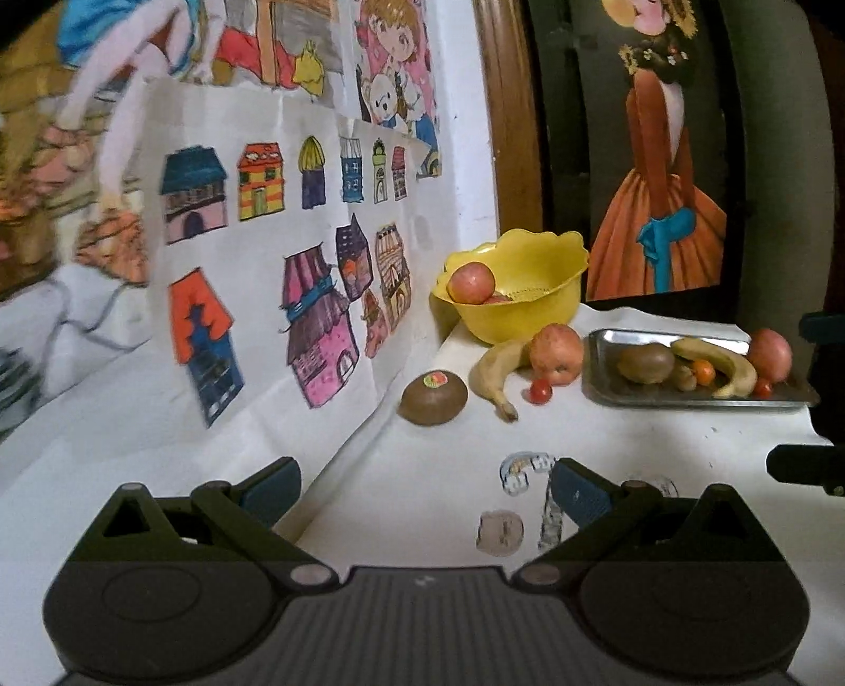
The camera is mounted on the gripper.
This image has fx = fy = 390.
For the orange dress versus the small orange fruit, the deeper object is the orange dress.
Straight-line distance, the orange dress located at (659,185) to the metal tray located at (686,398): 0.77 metres.
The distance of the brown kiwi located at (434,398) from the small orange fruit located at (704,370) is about 0.31 metres.
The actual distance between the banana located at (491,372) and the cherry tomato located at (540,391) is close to 0.06 metres.
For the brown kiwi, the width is 0.06 metres.
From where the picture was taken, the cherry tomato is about 0.39 metres away.
